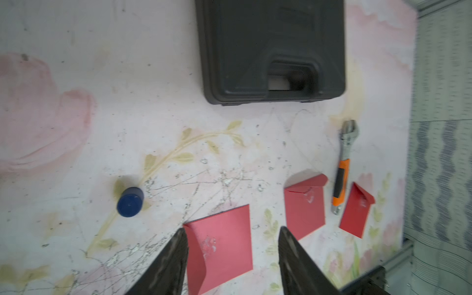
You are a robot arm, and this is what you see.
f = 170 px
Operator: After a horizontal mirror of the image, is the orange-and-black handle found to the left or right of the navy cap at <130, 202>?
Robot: left
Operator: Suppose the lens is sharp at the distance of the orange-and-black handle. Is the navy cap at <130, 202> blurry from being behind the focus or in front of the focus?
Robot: in front of the focus
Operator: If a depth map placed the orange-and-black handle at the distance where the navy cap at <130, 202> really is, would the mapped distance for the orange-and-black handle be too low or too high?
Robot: too low
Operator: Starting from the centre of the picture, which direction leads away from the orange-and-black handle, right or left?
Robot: left
